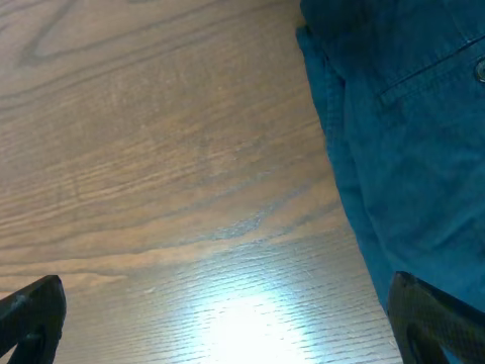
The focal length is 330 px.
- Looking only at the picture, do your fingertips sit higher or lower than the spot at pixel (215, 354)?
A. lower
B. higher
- B.
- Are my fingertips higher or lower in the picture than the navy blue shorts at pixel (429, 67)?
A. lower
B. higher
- A.
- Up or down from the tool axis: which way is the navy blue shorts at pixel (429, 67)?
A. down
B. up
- B.
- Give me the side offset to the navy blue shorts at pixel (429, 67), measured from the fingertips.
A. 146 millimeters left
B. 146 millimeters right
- B.
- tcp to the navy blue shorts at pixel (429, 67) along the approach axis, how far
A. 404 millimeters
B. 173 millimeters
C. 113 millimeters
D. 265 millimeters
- B.
